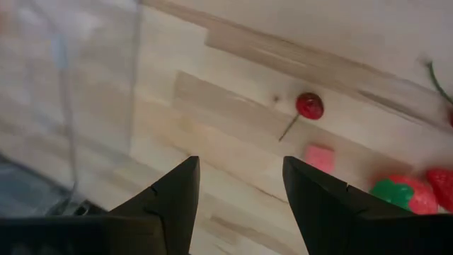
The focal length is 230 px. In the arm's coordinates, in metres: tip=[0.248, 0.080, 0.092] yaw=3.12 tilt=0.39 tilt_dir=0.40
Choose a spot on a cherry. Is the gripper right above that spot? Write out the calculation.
Cherry: pixel (310, 106)
Going straight down, the gripper lands at: (279, 93)
Error right in the picture: about 0.025 m
Error up in the picture: about -0.001 m
Picture right, in the arm's axes = (cos(yaw), sin(yaw)) = (cos(3.12), sin(3.12)) = (-1.000, 0.022)
Picture up, in the arm's axes = (-sin(yaw), cos(yaw)) = (-0.022, -1.000)
Move = error right * picture right + error up * picture up = 0.025 * (-1.000, 0.022) + (-0.001) * (-0.022, -1.000) = (-0.025, 0.002) m
Target = tip + move = (0.248, 0.080) + (-0.025, 0.002) = (0.223, 0.082) m
Distance to move = sqrt((-0.025)^2 + 0.002^2) = 0.025 m
Lined up (within 0.02 m)? 0.025 >= 0.02, so no
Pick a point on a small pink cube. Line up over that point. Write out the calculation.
Small pink cube: pixel (320, 156)
Going straight down, the gripper lands at: (279, 93)
Error right in the picture: about 0.043 m
Error up in the picture: about -0.054 m
Picture right, in the arm's axes = (cos(yaw), sin(yaw)) = (cos(3.12), sin(3.12)) = (-1.000, 0.022)
Picture up, in the arm's axes = (-sin(yaw), cos(yaw)) = (-0.022, -1.000)
Move = error right * picture right + error up * picture up = 0.043 * (-1.000, 0.022) + (-0.054) * (-0.022, -1.000) = (-0.042, 0.055) m
Target = tip + move = (0.248, 0.080) + (-0.042, 0.055) = (0.206, 0.135) m
Distance to move = sqrt((-0.042)^2 + 0.055^2) = 0.069 m
Lined up to begin with (within 0.02 m)? 0.069 >= 0.02, so no
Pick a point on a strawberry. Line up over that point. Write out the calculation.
Strawberry: pixel (406, 195)
Going straight down, the gripper lands at: (279, 93)
Error right in the picture: about 0.104 m
Error up in the picture: about -0.057 m
Picture right, in the arm's axes = (cos(yaw), sin(yaw)) = (cos(3.12), sin(3.12)) = (-1.000, 0.022)
Picture up, in the arm's axes = (-sin(yaw), cos(yaw)) = (-0.022, -1.000)
Move = error right * picture right + error up * picture up = 0.104 * (-1.000, 0.022) + (-0.057) * (-0.022, -1.000) = (-0.103, 0.059) m
Target = tip + move = (0.248, 0.080) + (-0.103, 0.059) = (0.145, 0.139) m
Distance to move = sqrt((-0.103)^2 + 0.059^2) = 0.119 m
Lined up to begin with (within 0.02 m)? 0.119 >= 0.02, so no
